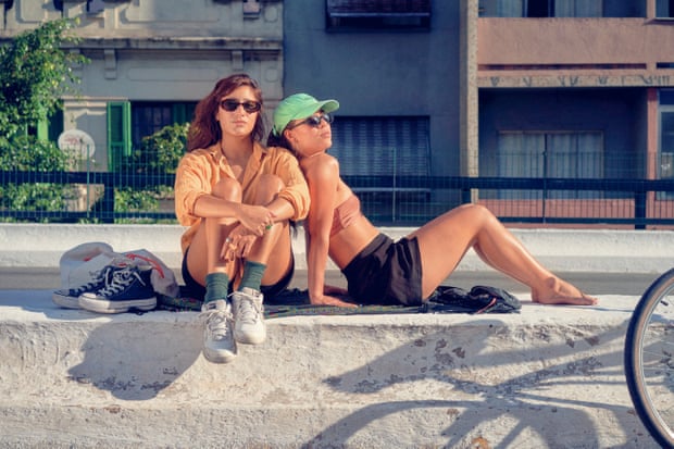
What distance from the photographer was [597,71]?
19.5m

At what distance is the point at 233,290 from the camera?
3.97 metres

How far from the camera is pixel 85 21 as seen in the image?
20.2m

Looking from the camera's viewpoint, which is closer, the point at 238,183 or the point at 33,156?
the point at 238,183

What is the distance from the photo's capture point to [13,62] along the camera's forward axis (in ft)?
56.6

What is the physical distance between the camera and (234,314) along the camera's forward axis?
11.6 feet

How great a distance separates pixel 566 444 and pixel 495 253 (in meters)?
1.09

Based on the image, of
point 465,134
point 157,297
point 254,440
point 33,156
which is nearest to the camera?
point 254,440

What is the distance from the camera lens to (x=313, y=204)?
4.00 meters

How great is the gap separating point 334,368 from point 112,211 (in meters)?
9.36

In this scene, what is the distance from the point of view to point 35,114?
17.7 meters

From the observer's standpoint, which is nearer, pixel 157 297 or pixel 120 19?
pixel 157 297

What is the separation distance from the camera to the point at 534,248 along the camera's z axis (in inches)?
447

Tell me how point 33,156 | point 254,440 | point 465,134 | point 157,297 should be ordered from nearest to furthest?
1. point 254,440
2. point 157,297
3. point 33,156
4. point 465,134

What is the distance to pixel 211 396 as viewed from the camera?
3.44 m

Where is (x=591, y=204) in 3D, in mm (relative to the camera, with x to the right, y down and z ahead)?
(4123, -316, 13477)

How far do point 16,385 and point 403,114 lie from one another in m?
17.6

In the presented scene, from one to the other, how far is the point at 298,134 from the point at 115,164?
546 inches

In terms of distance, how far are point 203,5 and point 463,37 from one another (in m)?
6.30

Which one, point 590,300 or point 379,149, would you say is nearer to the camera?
point 590,300

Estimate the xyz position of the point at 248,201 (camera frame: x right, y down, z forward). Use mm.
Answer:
(-427, -110, 4016)

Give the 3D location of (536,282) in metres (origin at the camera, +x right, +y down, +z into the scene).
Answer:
(1.01, 0.29, 4.20)

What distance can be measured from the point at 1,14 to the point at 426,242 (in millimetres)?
19014
